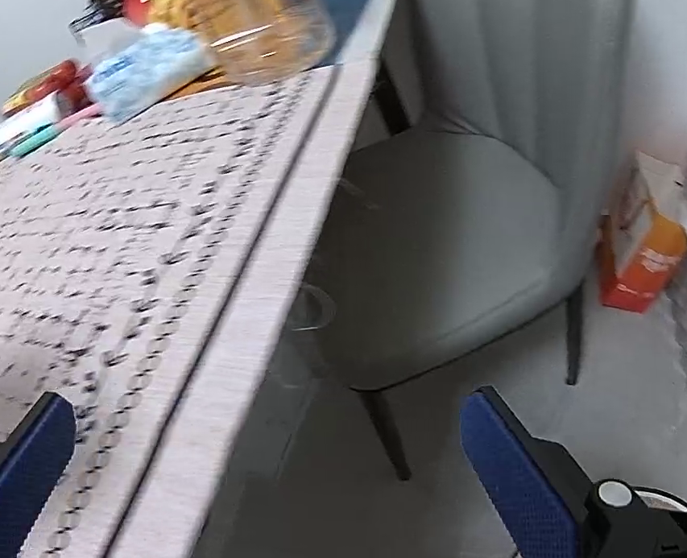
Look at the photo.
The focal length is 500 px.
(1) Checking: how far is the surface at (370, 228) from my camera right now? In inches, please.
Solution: 28.1 inches.
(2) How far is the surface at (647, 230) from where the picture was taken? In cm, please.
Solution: 80.3 centimetres.
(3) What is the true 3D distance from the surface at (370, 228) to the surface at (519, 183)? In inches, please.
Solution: 9.2 inches.
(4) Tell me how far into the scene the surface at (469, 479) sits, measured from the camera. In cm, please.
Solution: 85.4 centimetres.
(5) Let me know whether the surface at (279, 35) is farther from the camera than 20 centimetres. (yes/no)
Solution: Yes.
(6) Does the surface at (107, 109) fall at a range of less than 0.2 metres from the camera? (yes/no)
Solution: No.
